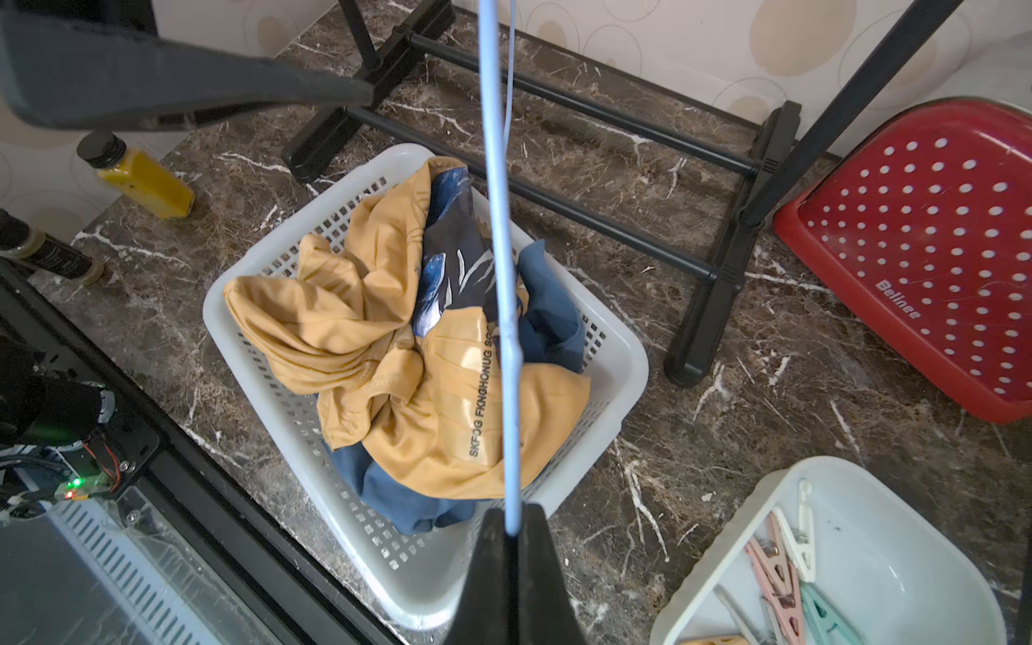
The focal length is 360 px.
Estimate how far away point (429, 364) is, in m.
0.270
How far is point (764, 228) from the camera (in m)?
0.451
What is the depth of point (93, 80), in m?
0.084
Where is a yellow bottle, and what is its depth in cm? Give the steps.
Pixel: (142, 175)
Edge pixels: (124, 194), (148, 156)
Size in the image = sqrt((148 - 124)^2 + (194 - 156)^2) = 45 px
Physical size: about 5.5 cm
Depth = focal length * physical size / size in the image = 360 * 5.5 / 45 = 44.0 cm
